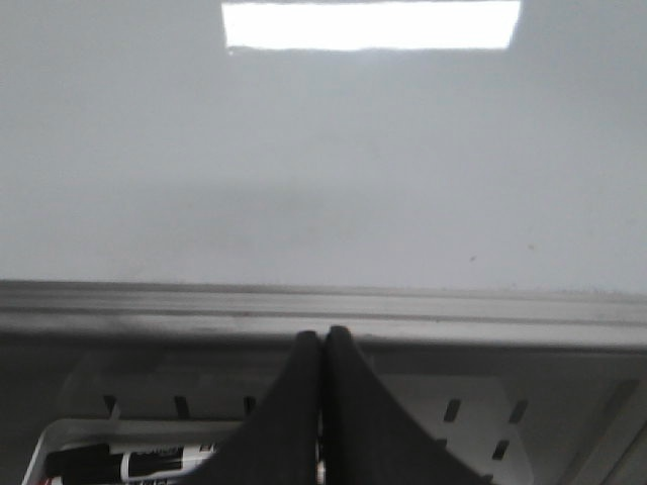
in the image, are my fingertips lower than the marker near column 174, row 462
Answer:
No.
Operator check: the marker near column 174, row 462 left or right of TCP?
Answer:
Left.
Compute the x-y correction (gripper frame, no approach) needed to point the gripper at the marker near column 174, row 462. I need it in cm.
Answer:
Left 9 cm; down 16 cm.
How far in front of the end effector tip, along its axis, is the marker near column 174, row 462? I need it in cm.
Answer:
~13 cm.
